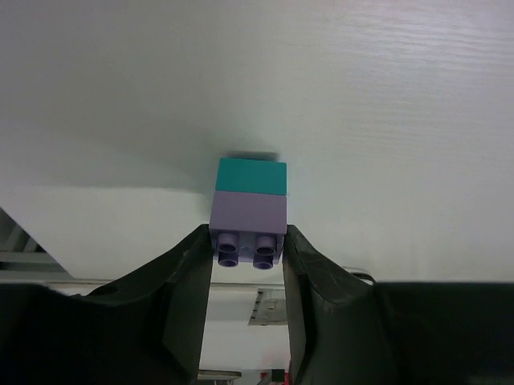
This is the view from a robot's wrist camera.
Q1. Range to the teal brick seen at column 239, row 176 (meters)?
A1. 0.138

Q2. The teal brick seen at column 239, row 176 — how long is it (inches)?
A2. 1.2

